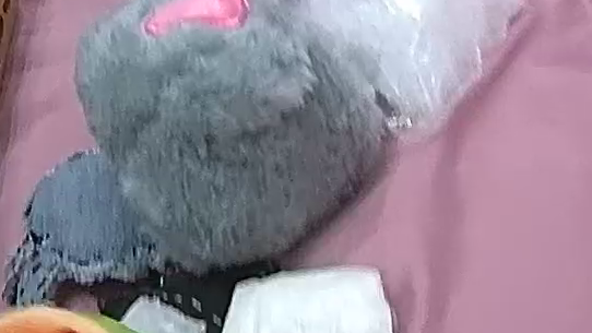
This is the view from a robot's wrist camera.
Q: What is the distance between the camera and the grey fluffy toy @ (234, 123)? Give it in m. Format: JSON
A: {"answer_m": 0.191}
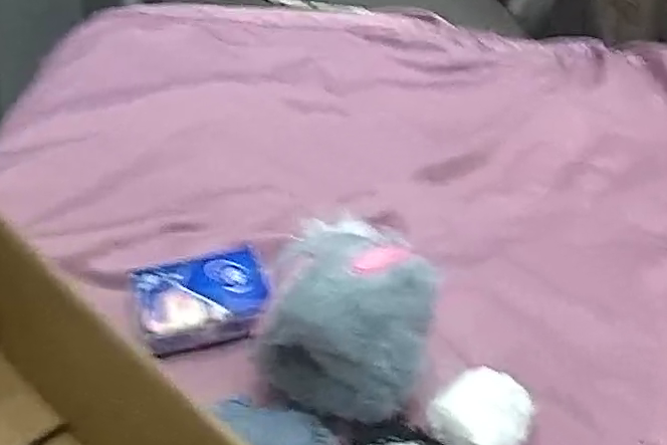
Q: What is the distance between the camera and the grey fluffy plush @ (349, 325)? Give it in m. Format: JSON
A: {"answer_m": 0.317}
